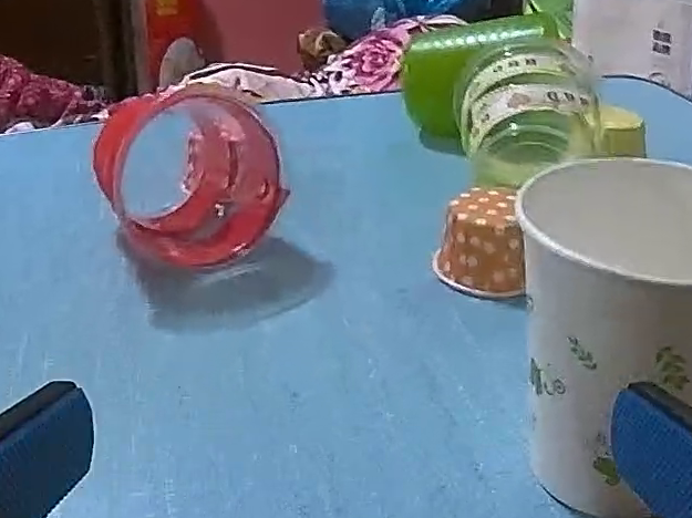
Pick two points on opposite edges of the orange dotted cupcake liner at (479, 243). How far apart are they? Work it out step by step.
True span ≈ 4.4 cm
Edge pixels: (479, 187), (479, 297)
Span in pixels = 297 - 187 = 110 px
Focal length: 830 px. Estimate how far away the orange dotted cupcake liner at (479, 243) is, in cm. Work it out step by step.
Distance from the camera = focal length · true span / span in pixels = 830 · 4.4 / 110 = 33.2 cm
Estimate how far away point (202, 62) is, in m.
2.578
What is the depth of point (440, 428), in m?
0.244
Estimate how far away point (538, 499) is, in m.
0.215
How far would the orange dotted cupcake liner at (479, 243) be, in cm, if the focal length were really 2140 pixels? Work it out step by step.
Distance from the camera = focal length · true span / span in pixels = 2140 · 4.4 / 110 = 85.6 cm
